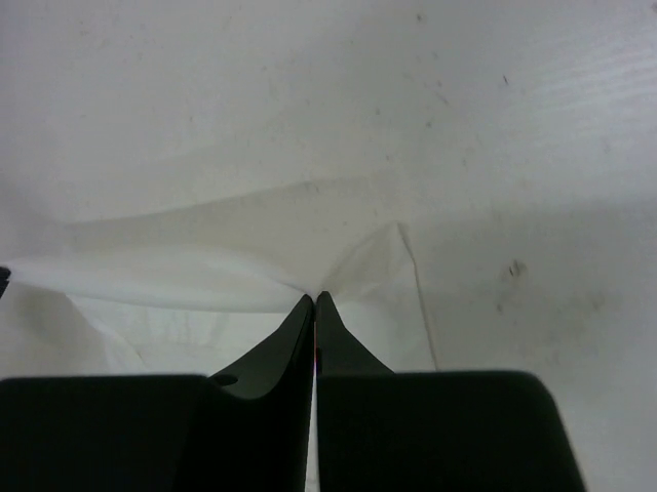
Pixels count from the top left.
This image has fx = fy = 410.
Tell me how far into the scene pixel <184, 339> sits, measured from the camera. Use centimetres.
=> 31.4 centimetres.
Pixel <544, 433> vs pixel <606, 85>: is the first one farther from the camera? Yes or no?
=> No.
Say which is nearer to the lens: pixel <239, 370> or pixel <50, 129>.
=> Pixel <239, 370>.
